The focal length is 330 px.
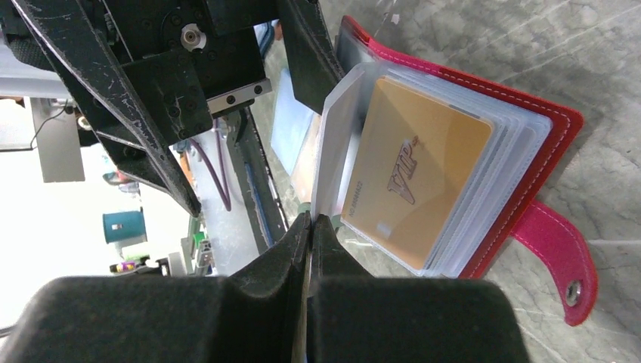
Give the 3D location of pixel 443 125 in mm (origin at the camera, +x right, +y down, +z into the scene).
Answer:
(46, -21, 129)

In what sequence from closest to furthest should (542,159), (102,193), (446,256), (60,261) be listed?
1. (542,159)
2. (446,256)
3. (60,261)
4. (102,193)

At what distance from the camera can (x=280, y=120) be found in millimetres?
353

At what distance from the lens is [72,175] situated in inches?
36.78

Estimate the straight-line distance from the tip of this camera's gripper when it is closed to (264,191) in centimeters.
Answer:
31.1

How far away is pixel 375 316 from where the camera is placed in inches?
1.21

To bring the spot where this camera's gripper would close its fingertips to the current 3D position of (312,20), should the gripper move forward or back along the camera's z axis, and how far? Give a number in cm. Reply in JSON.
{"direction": "forward", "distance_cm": 2.6}

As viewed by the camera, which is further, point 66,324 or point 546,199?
point 546,199

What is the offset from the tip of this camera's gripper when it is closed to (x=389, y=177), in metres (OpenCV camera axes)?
(0.035, -0.020, 0.002)

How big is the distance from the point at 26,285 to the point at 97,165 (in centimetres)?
93.4

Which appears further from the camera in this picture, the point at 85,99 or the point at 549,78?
the point at 85,99

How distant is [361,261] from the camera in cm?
26.8

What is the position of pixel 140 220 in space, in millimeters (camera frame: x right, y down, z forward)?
(-1449, 315, 2537)

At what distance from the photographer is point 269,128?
1.341 ft

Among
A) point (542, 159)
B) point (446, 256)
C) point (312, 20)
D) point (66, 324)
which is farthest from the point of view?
point (312, 20)

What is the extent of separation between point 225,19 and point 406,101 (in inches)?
4.64

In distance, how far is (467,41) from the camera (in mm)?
164

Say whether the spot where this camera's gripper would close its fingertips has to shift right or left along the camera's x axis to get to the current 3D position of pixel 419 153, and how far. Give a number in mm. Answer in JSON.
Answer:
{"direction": "right", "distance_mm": 45}

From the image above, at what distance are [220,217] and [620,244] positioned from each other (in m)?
0.679

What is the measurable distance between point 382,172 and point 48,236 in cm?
299.4

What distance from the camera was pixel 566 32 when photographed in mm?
127

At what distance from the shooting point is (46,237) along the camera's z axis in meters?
2.319

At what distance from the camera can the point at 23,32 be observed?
0.189 m

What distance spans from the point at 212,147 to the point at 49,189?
2480 mm

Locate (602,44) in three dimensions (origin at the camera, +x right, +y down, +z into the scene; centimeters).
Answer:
(10.0, -4.9, 11.8)

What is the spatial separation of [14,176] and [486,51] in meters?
3.157

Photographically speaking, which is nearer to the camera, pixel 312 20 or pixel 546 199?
pixel 546 199
